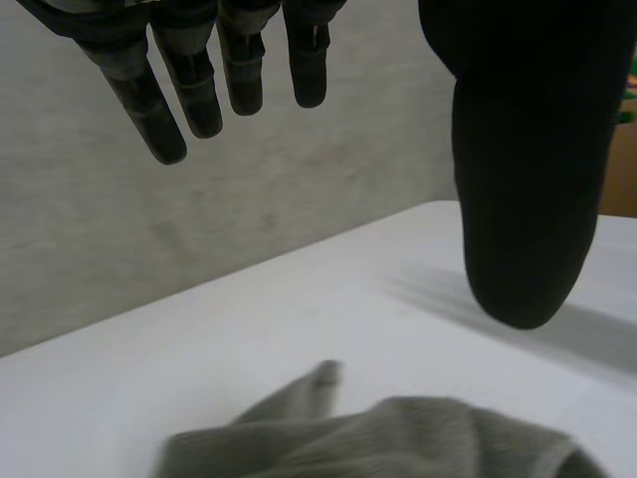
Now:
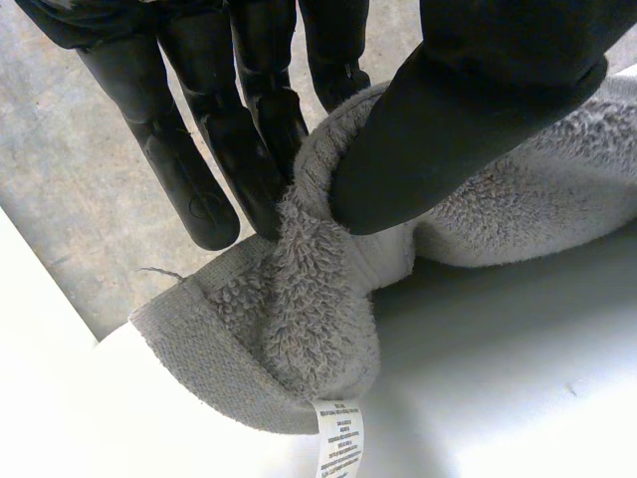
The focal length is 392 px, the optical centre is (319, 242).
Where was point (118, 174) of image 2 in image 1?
out of view
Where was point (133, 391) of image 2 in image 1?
out of view
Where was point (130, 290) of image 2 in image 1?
out of view
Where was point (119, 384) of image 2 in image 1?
out of view
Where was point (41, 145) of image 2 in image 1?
out of view
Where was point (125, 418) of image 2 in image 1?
out of view
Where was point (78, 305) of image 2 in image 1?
out of view
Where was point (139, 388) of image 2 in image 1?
out of view
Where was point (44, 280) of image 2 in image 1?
out of view
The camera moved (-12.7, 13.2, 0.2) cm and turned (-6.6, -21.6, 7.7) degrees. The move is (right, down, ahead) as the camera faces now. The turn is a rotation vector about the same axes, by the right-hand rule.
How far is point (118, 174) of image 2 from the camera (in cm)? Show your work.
Match in image 1: out of view, so can't triangulate
Estimated depth ≈ 59.5 cm
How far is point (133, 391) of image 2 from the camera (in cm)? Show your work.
Match in image 1: out of view, so can't triangulate
Estimated depth ≈ 43.5 cm
